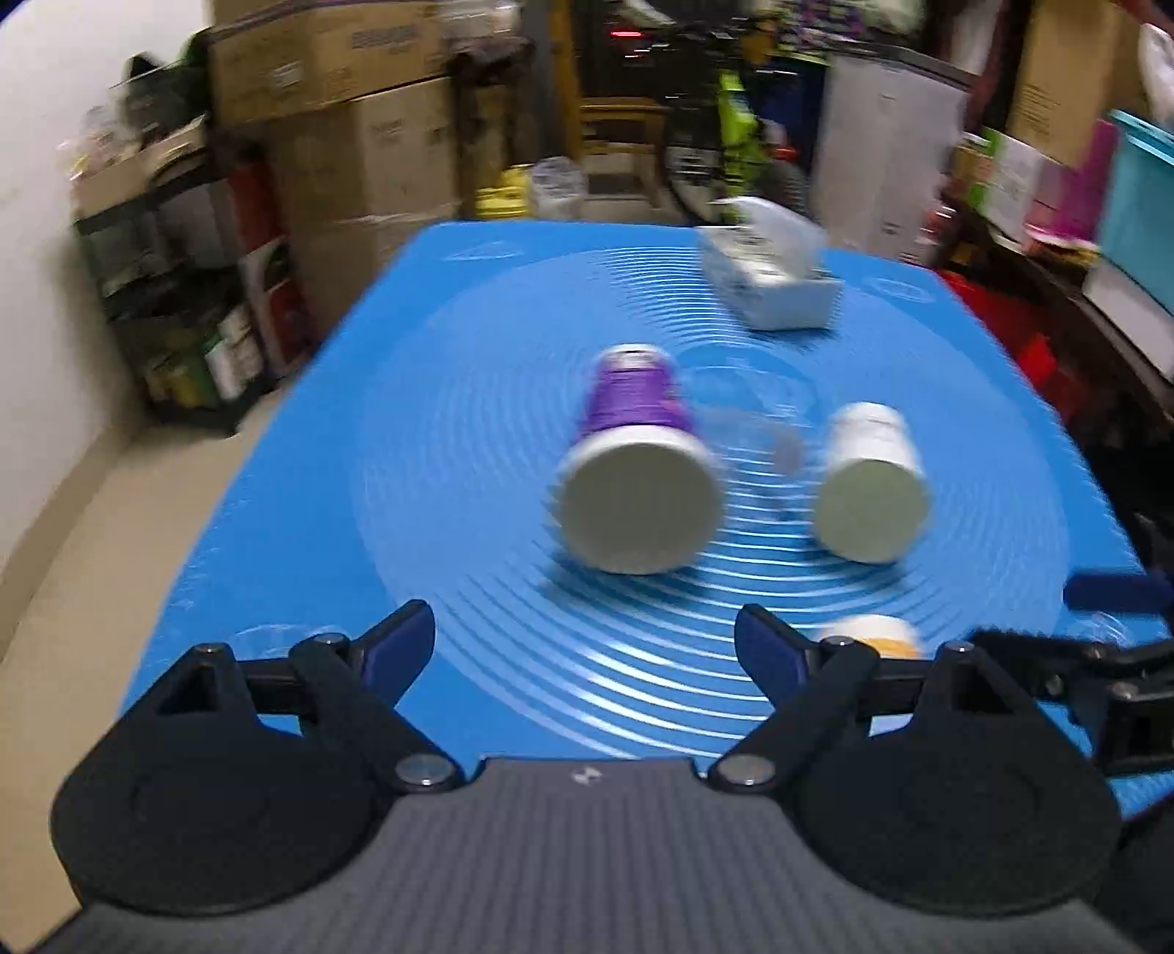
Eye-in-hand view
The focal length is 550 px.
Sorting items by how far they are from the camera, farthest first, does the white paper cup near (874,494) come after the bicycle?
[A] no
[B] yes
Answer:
B
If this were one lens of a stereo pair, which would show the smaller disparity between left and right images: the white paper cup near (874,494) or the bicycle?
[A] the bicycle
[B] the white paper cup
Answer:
A
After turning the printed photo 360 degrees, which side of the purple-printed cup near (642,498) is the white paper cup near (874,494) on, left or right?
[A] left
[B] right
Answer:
B
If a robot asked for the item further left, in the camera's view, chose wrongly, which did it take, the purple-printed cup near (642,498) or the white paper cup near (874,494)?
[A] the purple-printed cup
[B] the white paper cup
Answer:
B
